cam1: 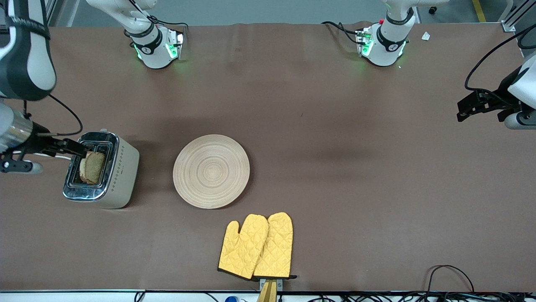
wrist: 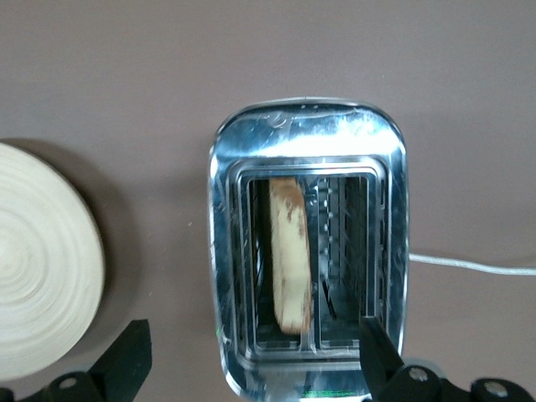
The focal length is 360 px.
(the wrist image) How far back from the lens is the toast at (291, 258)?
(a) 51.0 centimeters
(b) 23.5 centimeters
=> b
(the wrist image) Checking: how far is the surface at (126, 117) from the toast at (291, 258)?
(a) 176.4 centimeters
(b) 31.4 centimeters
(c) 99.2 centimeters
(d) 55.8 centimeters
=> b
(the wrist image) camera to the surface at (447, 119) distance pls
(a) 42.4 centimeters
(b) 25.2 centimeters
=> a
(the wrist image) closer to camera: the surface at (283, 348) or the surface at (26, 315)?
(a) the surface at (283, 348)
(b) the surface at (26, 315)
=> a
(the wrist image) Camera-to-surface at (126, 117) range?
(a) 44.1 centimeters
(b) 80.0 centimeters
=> a
